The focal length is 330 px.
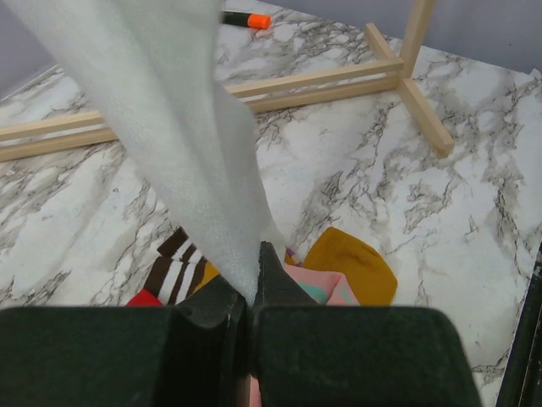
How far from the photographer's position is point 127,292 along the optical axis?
0.317 metres

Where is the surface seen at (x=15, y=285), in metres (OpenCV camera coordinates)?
(-0.258, 0.078, 0.328)

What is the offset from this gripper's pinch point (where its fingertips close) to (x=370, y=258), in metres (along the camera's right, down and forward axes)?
(0.096, 0.028, 0.156)

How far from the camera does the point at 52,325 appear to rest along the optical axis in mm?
32

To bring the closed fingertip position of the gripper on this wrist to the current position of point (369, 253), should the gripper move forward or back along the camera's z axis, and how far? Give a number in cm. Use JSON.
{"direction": "forward", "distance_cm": 15.8}

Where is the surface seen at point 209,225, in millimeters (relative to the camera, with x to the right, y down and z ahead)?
(-17, 5, 86)

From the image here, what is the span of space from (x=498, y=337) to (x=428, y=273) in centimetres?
7.3

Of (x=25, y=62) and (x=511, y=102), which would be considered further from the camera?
(x=25, y=62)

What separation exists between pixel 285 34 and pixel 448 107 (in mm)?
292

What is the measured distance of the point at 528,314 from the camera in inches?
11.25

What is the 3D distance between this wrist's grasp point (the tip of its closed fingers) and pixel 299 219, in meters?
0.206

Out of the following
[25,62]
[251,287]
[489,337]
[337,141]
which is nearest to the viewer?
[251,287]

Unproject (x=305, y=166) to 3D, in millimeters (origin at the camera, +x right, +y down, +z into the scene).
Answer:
(37, -48, 393)

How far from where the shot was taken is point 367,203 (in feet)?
1.175

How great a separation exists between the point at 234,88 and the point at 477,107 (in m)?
0.318

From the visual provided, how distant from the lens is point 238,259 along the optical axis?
0.095 meters

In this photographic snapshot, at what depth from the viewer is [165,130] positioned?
0.256ft

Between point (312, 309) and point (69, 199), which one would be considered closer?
point (312, 309)

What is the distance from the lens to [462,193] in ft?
1.176

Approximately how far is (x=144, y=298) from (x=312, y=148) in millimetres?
250

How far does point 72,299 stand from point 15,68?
42.1 centimetres

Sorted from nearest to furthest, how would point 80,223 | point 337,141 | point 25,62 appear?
point 80,223 < point 337,141 < point 25,62

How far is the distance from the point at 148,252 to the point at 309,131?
24.0cm

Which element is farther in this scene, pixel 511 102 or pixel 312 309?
pixel 511 102

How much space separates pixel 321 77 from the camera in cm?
41.7

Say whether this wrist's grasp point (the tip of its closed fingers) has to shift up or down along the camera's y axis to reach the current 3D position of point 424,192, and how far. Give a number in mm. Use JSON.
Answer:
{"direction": "up", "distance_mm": 36}

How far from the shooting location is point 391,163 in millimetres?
388
